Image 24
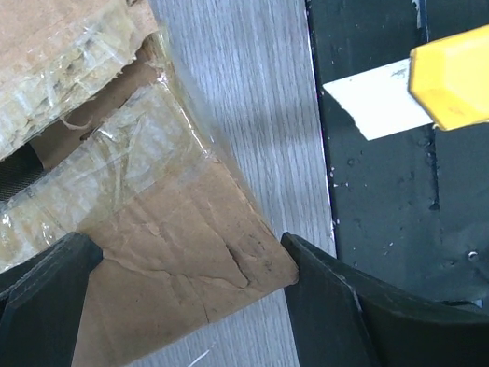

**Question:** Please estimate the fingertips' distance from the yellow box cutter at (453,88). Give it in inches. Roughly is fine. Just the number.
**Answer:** 4

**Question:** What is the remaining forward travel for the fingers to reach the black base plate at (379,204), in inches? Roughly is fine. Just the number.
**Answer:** 2

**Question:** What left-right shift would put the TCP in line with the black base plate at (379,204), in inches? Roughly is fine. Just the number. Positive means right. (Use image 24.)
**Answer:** 5

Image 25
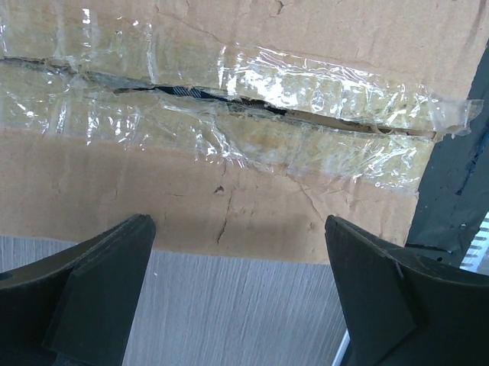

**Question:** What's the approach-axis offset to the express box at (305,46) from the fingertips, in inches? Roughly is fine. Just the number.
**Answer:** 2

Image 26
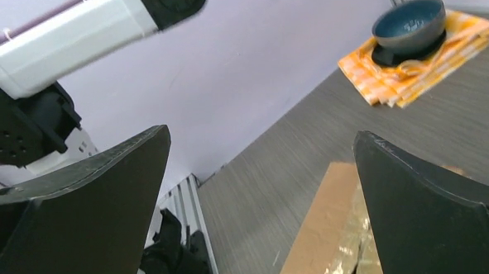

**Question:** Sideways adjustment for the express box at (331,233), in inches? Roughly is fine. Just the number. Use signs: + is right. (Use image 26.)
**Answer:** 3

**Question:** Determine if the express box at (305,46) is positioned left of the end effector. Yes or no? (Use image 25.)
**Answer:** No.

